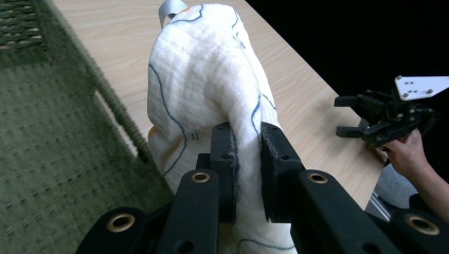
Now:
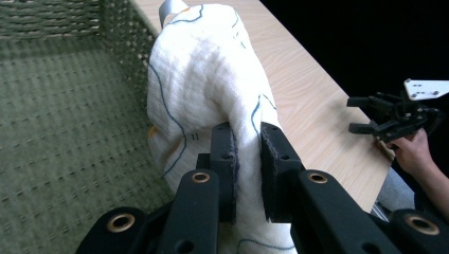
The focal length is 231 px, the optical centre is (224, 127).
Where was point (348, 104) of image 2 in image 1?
[336, 104]
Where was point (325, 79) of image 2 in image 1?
[311, 77]
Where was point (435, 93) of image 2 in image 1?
[429, 92]
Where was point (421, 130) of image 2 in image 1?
[415, 131]
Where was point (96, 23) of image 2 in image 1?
[36, 33]
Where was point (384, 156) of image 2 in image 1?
[376, 158]
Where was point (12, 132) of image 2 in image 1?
out of view
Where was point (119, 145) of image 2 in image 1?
[59, 173]
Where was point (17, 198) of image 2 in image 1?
out of view
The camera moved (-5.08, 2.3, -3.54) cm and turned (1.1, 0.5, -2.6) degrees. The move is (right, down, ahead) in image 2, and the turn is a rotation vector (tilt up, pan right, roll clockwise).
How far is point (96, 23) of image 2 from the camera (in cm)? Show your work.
Same point in image 1: (36, 33)
Lens distortion: small
Corrected for the turn = (36, 33) rotated by (-1.1, -0.5, 2.6) degrees = (39, 29)
Parallax in x = 39 - 96 = -57 px
Pixels from centre = 39 - 224 = -185 px
Depth = (focal length * move right - pixels from centre * move ahead) / parallax = (231 * (-5.08) - (-185) * (-3.54)) / (-57) = (-1173.48 - 654.9) / (-57) = -1828.38 / (-57) = 32.1 cm
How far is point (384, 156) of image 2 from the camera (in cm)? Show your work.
Same point in image 1: (376, 158)
Lens distortion: small
Corrected for the turn = (376, 158) rotated by (-1.1, -0.5, 2.6) degrees = (372, 169)
Parallax in y = 169 - 156 = 13 px
Pixels from centre = 169 - 127 = 42 px
Depth = (focal length * move down - pixels from centre * move ahead) / parallax = (231 * 2.3 - 42 * (-3.54)) / 13 = (531.3 - (-148.68)) / 13 = 679.98 / 13 = 52.3 cm
